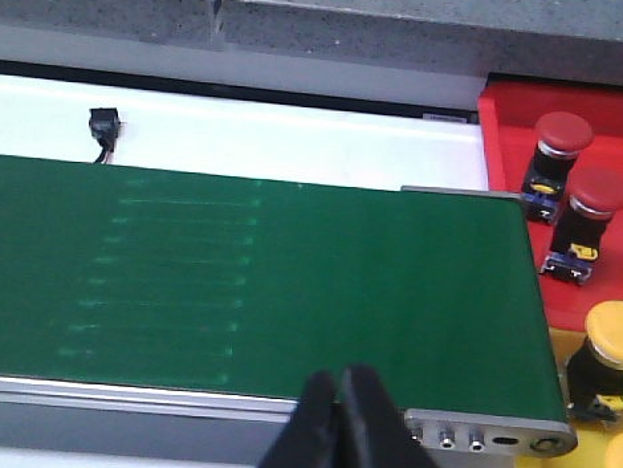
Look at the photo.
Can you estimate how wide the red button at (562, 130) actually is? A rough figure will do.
4 centimetres.
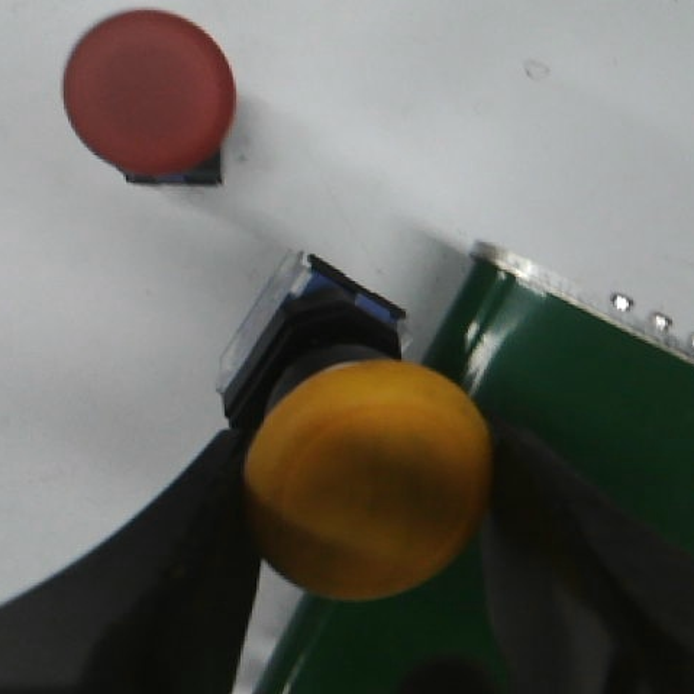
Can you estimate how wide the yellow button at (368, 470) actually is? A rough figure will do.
4 centimetres.
